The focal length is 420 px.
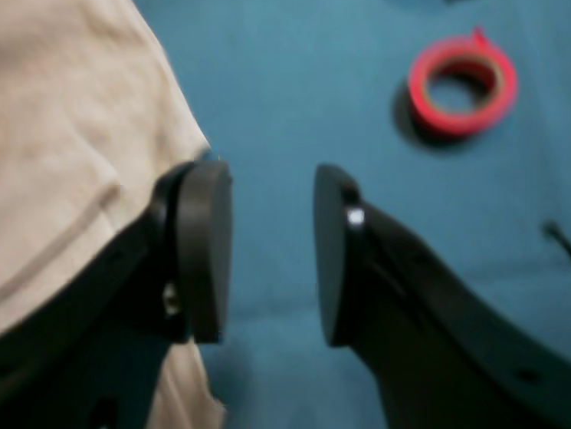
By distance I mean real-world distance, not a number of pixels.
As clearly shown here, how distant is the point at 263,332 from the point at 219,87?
0.449 ft

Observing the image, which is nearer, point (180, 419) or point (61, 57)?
point (180, 419)

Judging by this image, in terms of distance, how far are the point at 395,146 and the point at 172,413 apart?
16.9cm

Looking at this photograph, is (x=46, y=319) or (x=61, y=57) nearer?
(x=46, y=319)

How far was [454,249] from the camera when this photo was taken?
0.659 ft

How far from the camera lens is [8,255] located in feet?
0.740

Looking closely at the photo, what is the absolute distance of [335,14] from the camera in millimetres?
239

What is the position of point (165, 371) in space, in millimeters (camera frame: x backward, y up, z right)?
(-199, -76, -58)

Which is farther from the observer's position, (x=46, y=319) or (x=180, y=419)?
(x=180, y=419)

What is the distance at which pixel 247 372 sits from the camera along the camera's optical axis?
0.658ft

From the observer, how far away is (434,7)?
0.759 ft

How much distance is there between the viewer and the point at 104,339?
6.7 cm

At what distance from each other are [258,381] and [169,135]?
5.39 inches

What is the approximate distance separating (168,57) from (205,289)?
202 mm

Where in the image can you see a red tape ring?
[461, 95]

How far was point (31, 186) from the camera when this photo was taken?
0.231 m

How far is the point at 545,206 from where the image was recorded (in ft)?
0.653

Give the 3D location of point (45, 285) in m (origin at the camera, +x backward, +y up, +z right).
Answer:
(-0.220, -0.038, -0.129)
